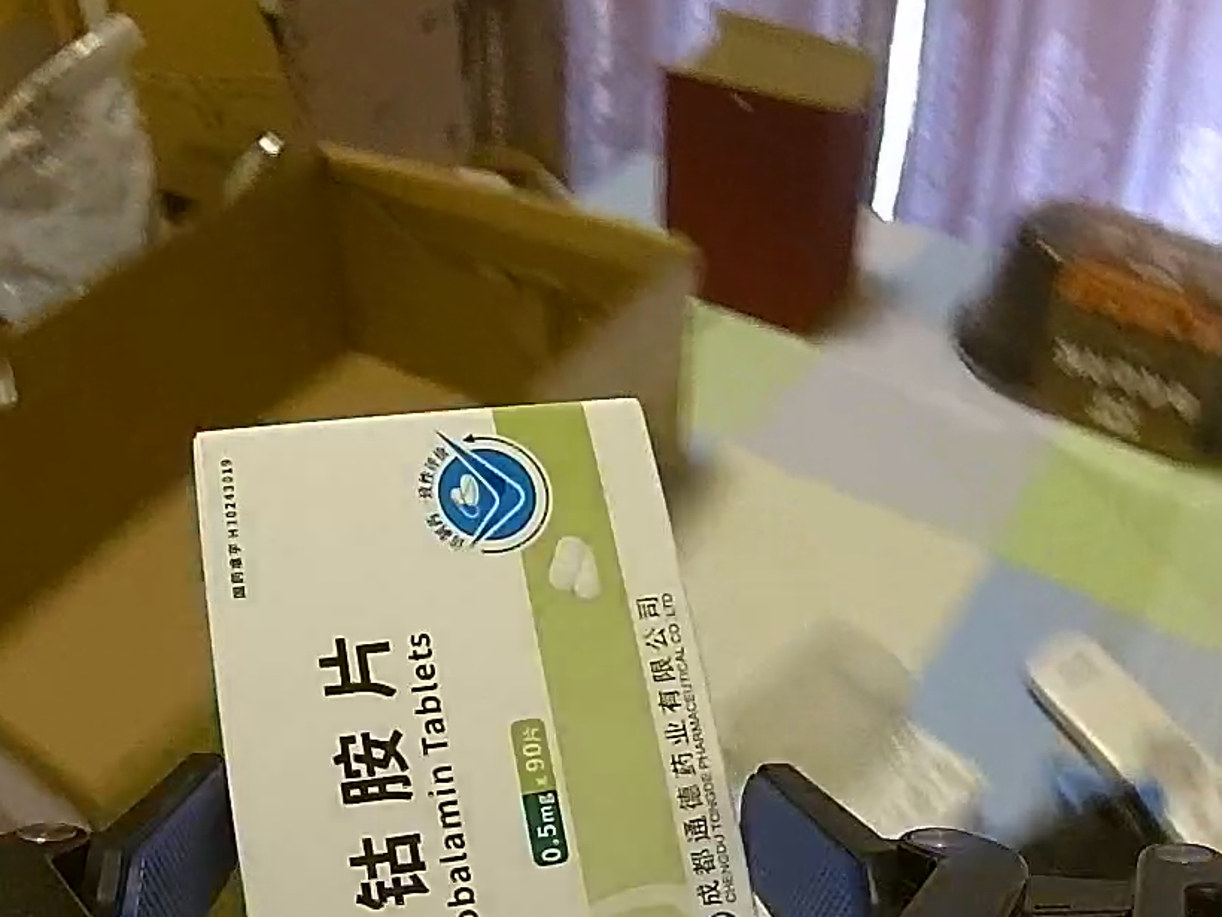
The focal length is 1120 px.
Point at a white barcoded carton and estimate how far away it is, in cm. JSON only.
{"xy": [492, 861], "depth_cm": 12.4}
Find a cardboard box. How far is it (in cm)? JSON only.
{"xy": [774, 133], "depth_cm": 55.2}
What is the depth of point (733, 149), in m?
0.572
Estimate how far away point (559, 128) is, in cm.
187.9
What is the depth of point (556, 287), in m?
0.506
